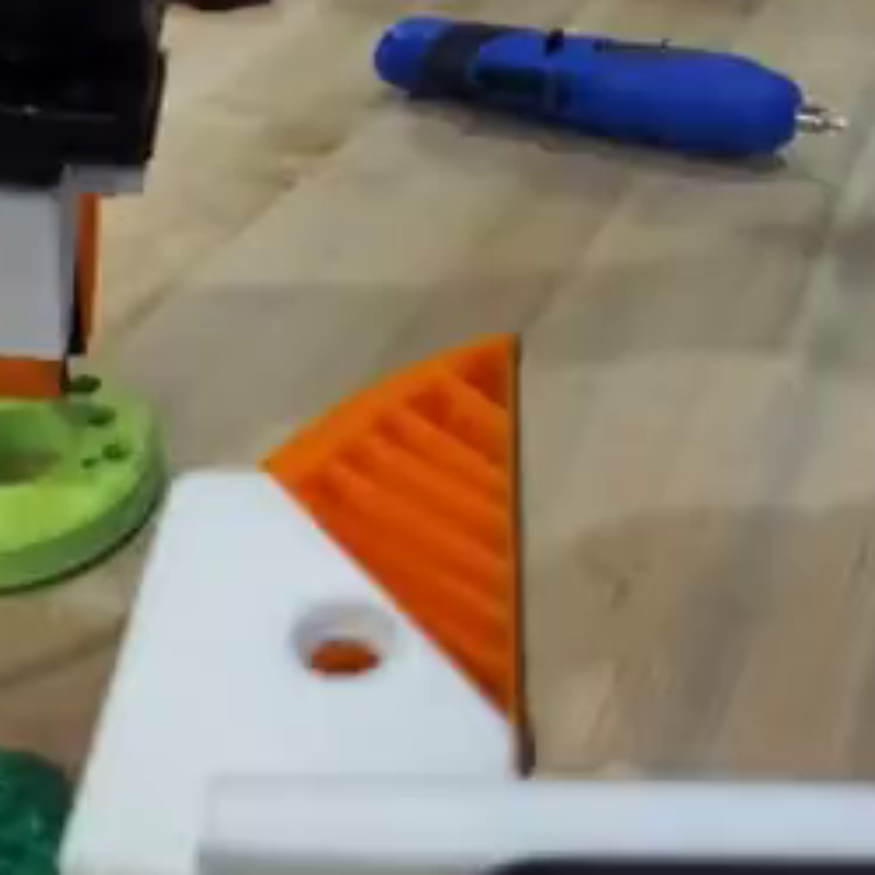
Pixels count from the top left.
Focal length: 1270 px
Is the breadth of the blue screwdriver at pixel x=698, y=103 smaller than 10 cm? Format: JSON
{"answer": true}
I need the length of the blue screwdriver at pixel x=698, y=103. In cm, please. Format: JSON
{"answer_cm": 22.7}
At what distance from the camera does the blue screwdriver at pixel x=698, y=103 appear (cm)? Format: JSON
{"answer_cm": 57.0}
